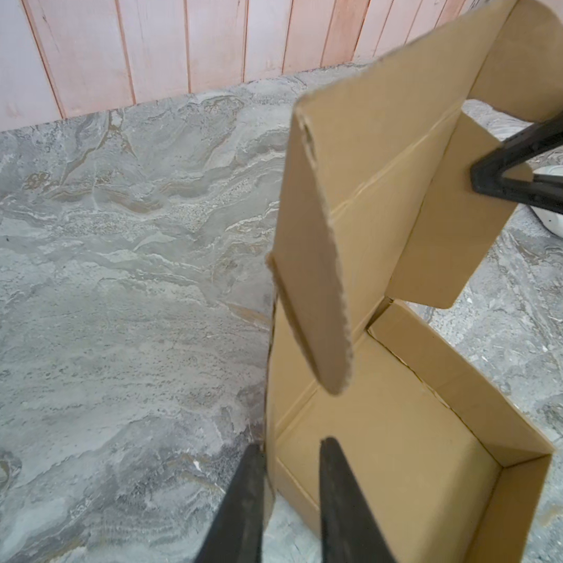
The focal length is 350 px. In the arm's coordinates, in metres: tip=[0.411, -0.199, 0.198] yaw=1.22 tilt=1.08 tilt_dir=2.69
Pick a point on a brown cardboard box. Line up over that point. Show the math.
Brown cardboard box: at (460, 461)
Where the gripper would land: (237, 499)
Offset right in the image ≈ 0.171 m
Offset up in the image ≈ 0.022 m
Image right, in the arm's axes = (cos(yaw), sin(yaw)) = (cos(1.22), sin(1.22)) = (0.344, 0.939)
Image up, in the arm's axes = (-sin(yaw), cos(yaw)) = (-0.939, 0.344)
Move = offset right × image right + offset up × image up = 0.171 × (0.344, 0.939) + 0.022 × (-0.939, 0.344) = (0.038, 0.168) m
Goal = tip + move = (0.411, -0.199) + (0.038, 0.168) = (0.449, -0.031) m
Distance to move = √(0.038² + 0.168²) = 0.172 m
Already lined up (within 0.02 m)? 0.172 ≥ 0.02, so no
